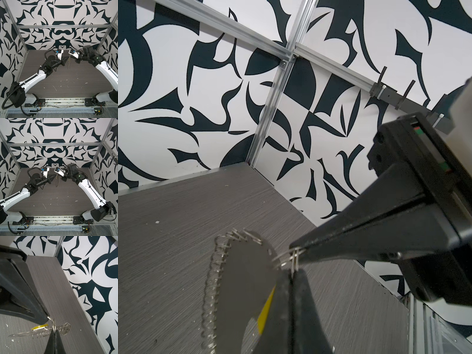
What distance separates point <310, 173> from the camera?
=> 74.8 cm.
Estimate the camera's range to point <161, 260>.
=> 39.5 cm.
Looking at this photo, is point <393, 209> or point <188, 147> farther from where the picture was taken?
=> Point <188, 147>.
